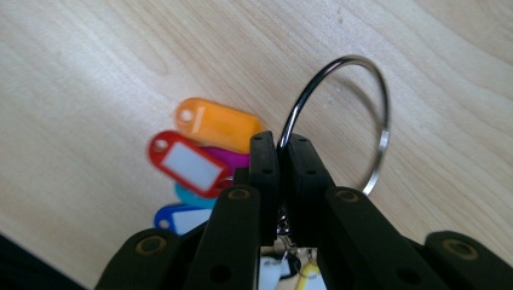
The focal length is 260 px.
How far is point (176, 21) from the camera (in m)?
0.130
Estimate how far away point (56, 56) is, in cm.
13.2
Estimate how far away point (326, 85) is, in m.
0.140
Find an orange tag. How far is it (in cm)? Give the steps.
Location: (222, 127)
Edge pixels: (211, 144), (223, 106)
Size in the image = sqrt((223 - 211)^2 + (144 - 106)^2) = 40 px
Real size ≈ 2.1 cm
Depth = focal length * real size / size in the image = 260 * 2.1 / 40 = 13.7 cm
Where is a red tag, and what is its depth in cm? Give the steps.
Location: (182, 160)
Edge pixels: (177, 180), (199, 147)
Size in the image = sqrt((199 - 177)^2 + (180 - 147)^2) = 40 px
Real size ≈ 2.2 cm
Depth = focal length * real size / size in the image = 260 * 2.2 / 40 = 14.3 cm
